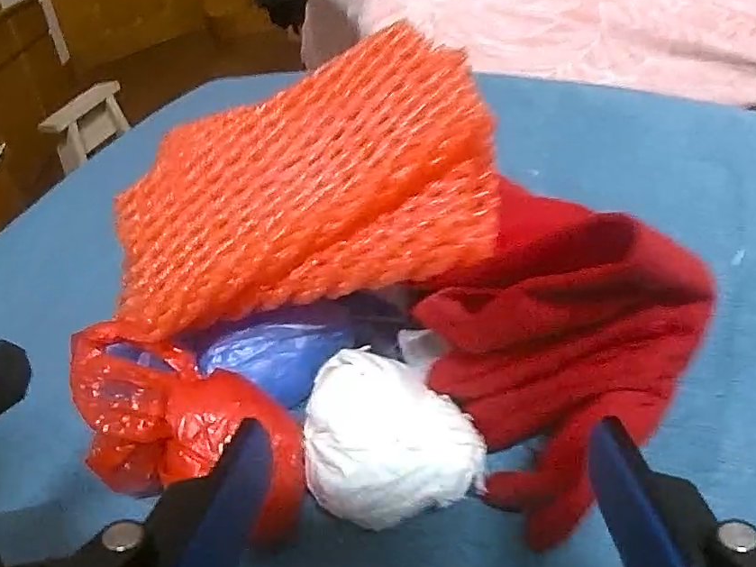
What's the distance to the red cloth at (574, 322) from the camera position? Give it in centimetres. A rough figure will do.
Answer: 14 centimetres
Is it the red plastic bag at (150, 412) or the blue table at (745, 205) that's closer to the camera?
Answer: The red plastic bag
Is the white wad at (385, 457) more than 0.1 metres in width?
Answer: No
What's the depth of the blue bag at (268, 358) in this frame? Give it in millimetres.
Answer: 183 millimetres
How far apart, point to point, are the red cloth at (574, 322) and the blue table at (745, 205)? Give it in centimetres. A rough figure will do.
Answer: 20 centimetres
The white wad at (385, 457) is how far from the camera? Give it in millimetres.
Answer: 147 millimetres
